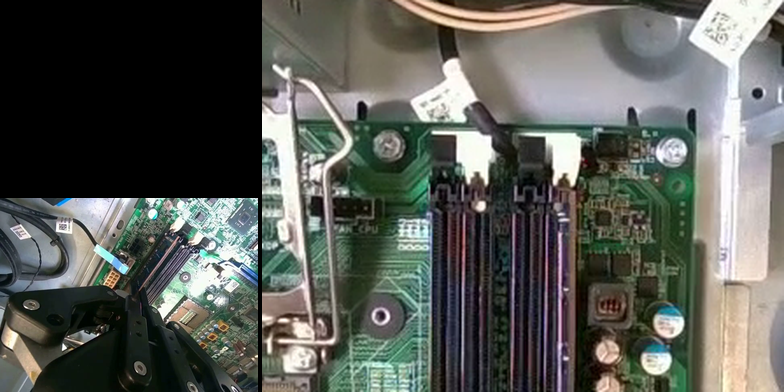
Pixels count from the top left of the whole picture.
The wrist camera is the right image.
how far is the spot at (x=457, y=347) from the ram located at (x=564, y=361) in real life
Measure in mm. Roughly 26 millimeters
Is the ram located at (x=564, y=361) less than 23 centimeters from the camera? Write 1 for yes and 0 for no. 1
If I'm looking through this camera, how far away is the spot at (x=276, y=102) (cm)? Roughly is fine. Roughly 15 centimeters
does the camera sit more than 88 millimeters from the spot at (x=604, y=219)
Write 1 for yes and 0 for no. 1
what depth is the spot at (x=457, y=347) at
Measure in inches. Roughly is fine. Roughly 6 inches
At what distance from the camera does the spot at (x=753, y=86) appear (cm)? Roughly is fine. Roughly 19 centimeters
